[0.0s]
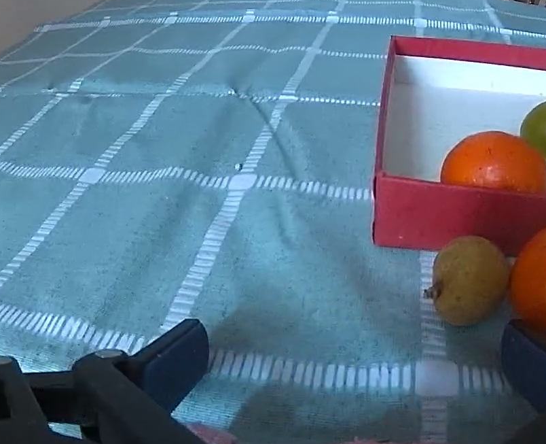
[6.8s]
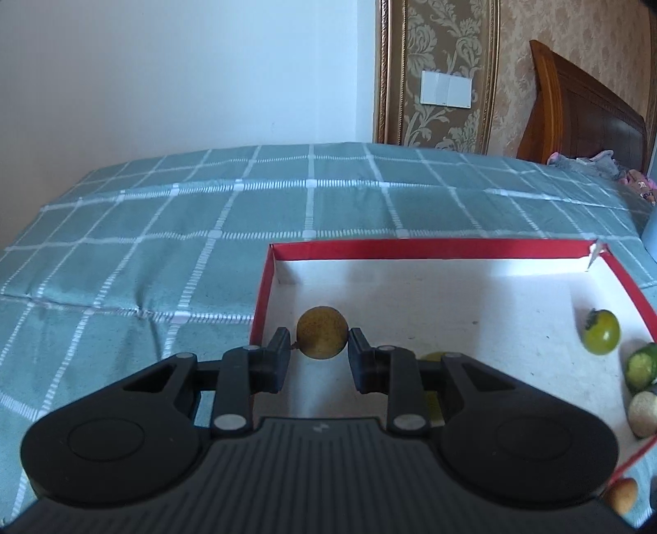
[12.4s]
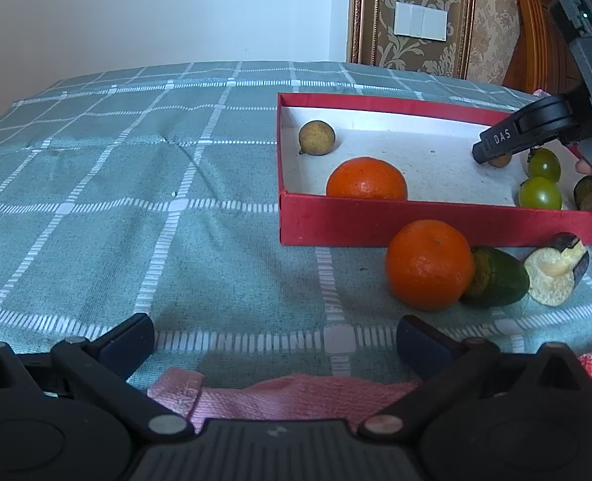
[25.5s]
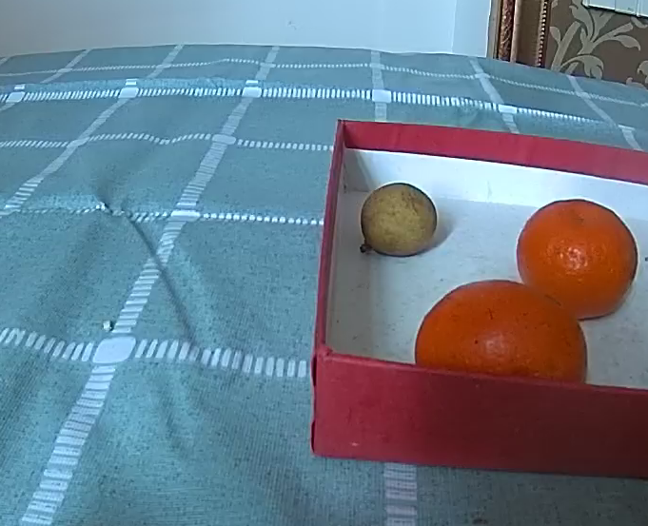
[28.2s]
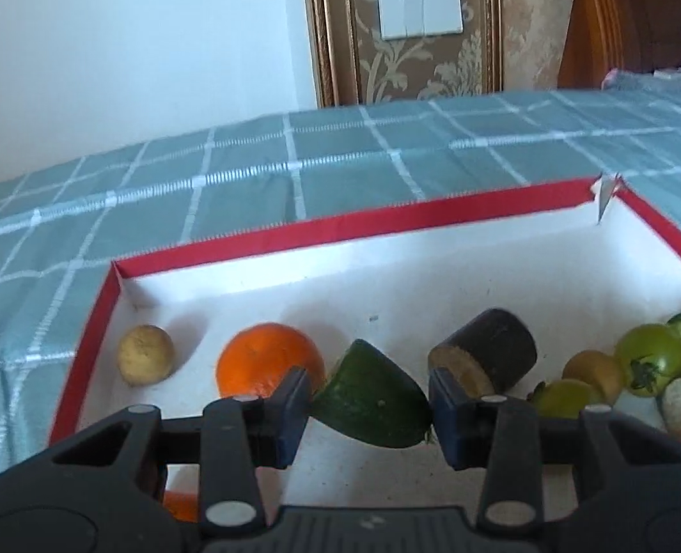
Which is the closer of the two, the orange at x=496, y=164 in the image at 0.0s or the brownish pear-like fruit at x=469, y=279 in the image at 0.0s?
The brownish pear-like fruit is closest.
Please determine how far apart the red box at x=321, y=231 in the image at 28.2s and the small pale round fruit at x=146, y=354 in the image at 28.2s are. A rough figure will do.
Estimated: 12 cm.
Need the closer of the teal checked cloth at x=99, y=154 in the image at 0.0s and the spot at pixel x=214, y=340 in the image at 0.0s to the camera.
Pretty sure it's the spot at pixel x=214, y=340 in the image at 0.0s.
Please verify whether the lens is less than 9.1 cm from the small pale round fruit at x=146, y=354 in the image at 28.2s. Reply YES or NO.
NO
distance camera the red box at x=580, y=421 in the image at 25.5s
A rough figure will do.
Estimated at 17 cm.
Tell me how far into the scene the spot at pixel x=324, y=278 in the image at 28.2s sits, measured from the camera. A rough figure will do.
That's 27 cm.
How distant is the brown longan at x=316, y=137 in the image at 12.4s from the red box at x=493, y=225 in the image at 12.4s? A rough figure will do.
roughly 15 cm
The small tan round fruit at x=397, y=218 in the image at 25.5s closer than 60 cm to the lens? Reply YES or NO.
YES
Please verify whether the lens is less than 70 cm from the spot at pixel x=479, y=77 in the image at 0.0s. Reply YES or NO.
YES
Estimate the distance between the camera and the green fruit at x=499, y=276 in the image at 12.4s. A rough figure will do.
Depth: 16 cm.
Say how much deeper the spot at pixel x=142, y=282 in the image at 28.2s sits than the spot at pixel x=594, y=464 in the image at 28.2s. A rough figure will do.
The spot at pixel x=142, y=282 in the image at 28.2s is farther by 19 cm.
